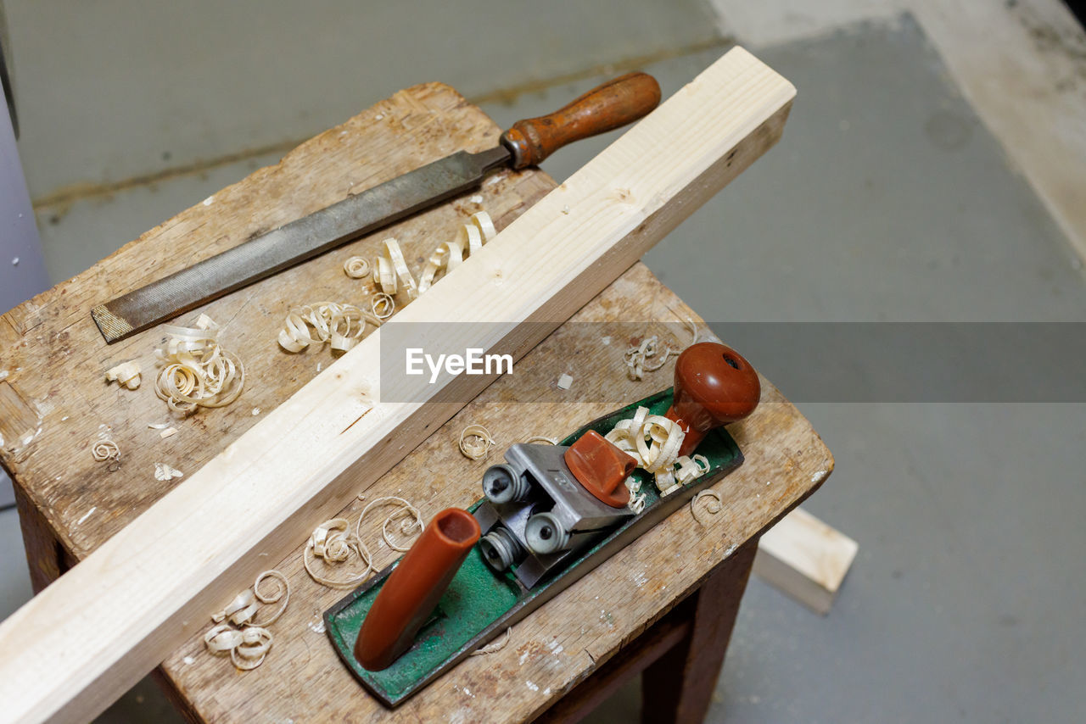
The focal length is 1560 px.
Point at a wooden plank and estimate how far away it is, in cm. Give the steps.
Pixel: (805, 559)
Opposite edges: (767, 531), (840, 585)
Size in the image = sqrt((840 - 767)^2 + (585 - 531)^2) = 91 px
Real size: about 6.0 cm
Depth = focal length * real size / size in the image = 1560 * 6.0 / 91 = 102.9 cm
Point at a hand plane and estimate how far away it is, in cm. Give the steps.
Pixel: (534, 531)
Opposite edges: (348, 665), (755, 371)
Size in the image = sqrt((755 - 348)^2 + (665 - 371)^2) = 502 px
Real size: about 21.9 cm
Depth = focal length * real size / size in the image = 1560 * 21.9 / 502 = 68.1 cm
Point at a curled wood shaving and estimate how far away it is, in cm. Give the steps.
Pixel: (352, 545)
Opposite edges: (305, 569), (417, 508)
Size in the image = sqrt((417 - 305)^2 + (569 - 508)^2) = 128 px
Real size: about 5.8 cm
Depth = focal length * real size / size in the image = 1560 * 5.8 / 128 = 70.7 cm
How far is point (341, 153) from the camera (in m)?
0.82
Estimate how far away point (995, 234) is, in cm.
121.4
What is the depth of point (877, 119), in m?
1.27
